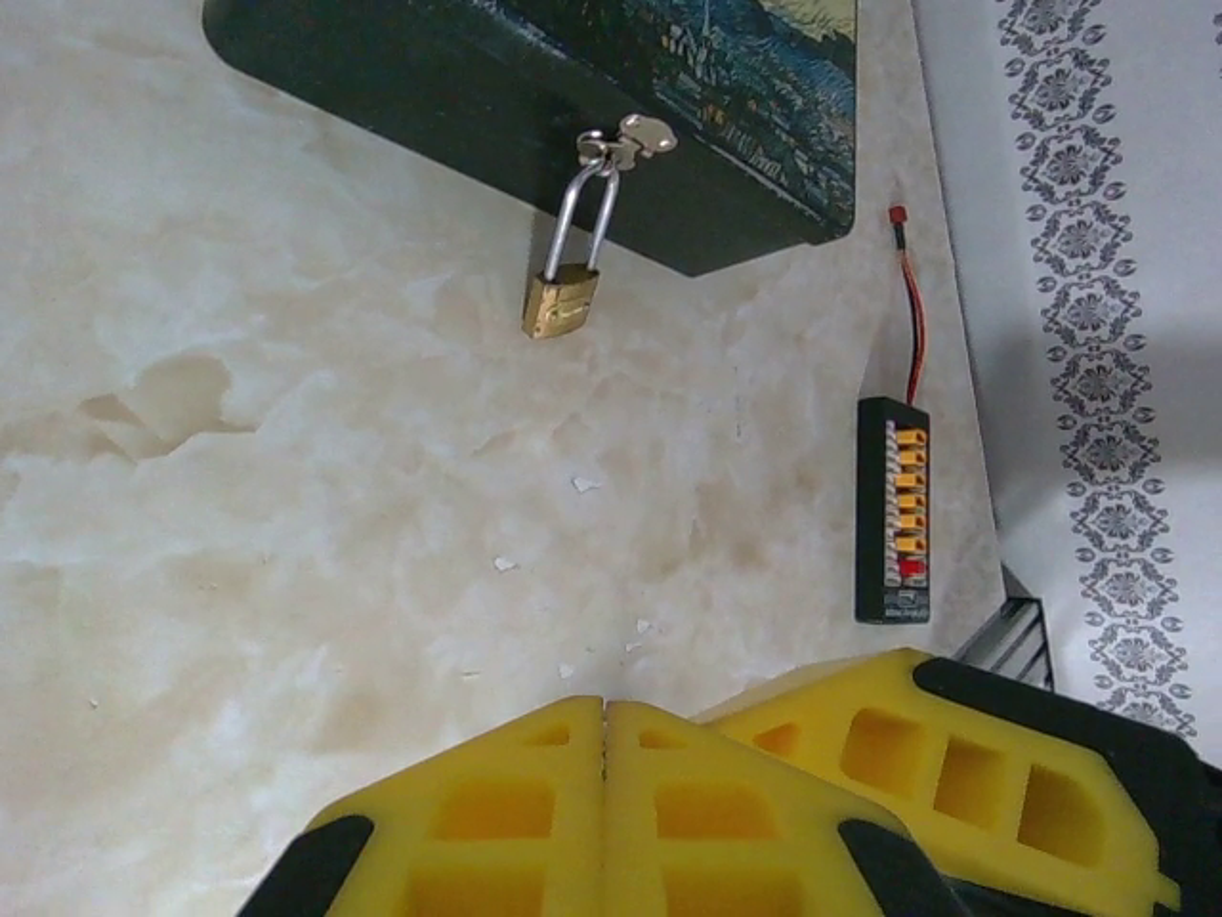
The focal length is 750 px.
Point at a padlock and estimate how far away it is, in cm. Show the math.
Position in the image: (562, 287)
Edge pixels: (547, 336), (603, 155)
Span in pixels = √((603 − 547)² + (336 − 155)²) = 189 px
Physical span ≈ 7.3 cm
Distance from the camera = focal length × physical span / span in pixels = 750 × 7.3 / 189 = 29.0 cm
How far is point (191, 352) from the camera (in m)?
0.223
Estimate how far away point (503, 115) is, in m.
0.250
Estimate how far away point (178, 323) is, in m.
0.220
